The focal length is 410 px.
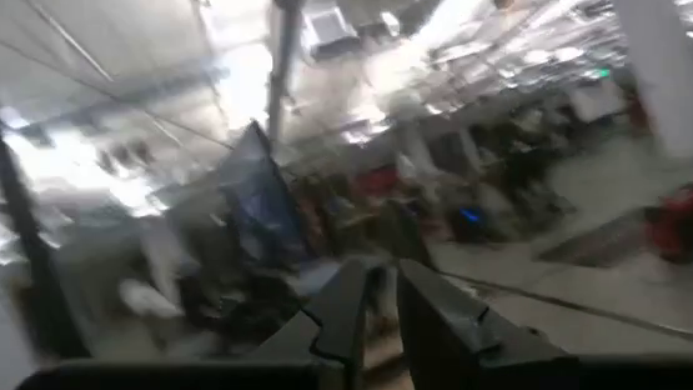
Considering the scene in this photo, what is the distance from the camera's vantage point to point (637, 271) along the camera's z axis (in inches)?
110.78

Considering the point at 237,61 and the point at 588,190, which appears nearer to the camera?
the point at 237,61

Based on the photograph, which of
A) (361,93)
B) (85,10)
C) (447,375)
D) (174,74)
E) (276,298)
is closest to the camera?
(447,375)

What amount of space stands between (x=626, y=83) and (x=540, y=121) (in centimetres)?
111.5

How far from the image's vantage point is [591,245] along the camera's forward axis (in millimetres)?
3466

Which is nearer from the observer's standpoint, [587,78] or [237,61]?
[237,61]

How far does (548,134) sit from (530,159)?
15.23 inches

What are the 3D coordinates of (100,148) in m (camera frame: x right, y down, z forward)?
(-2.142, -0.406, 3.474)

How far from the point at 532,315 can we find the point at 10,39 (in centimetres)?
399.4

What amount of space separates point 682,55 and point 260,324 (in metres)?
4.646

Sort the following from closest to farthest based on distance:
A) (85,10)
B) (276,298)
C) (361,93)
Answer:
(276,298), (85,10), (361,93)

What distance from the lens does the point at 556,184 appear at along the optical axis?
4916 millimetres

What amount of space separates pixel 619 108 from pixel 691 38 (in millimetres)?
1195

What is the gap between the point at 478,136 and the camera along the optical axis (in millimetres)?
4616

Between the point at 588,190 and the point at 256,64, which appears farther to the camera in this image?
the point at 588,190

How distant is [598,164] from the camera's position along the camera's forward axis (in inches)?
200.43

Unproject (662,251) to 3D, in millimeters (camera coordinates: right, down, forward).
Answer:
(2281, 411, 2904)

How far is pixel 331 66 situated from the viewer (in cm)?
379.7

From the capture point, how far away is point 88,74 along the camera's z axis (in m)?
3.021

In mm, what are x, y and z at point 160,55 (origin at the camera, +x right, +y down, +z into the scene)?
(-1450, -1083, 3131)

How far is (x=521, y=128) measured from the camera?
15.337 ft

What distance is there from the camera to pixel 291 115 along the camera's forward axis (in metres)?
4.080

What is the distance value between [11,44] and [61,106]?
565 mm
